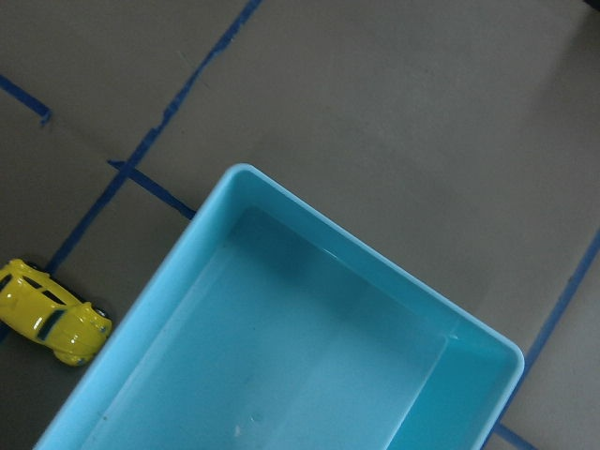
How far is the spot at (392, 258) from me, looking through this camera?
404 mm
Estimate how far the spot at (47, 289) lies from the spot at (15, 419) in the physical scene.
122 mm
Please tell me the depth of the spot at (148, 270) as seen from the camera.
388 mm
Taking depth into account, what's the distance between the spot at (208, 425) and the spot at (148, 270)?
145 mm
